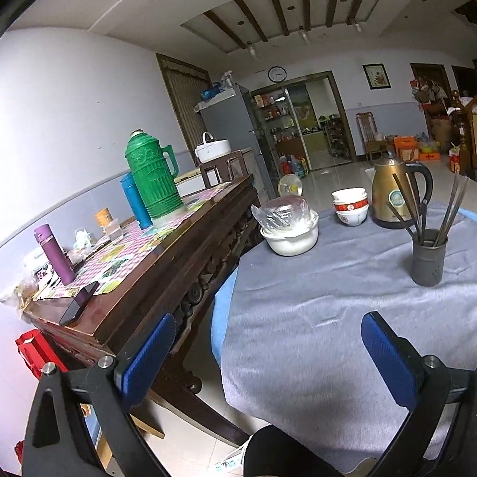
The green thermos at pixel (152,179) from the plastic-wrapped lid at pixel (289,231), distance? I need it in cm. 45.7
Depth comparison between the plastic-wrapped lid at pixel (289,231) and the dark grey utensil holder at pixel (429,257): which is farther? plastic-wrapped lid
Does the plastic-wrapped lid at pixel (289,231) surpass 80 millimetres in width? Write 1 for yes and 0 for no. 1
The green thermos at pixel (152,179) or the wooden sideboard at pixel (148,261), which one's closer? wooden sideboard
